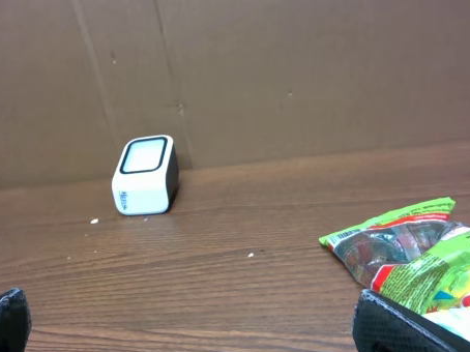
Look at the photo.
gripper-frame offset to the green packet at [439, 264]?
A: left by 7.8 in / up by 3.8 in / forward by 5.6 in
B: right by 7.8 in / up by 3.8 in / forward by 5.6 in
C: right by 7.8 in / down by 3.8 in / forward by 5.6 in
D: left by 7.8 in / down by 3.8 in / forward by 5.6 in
C
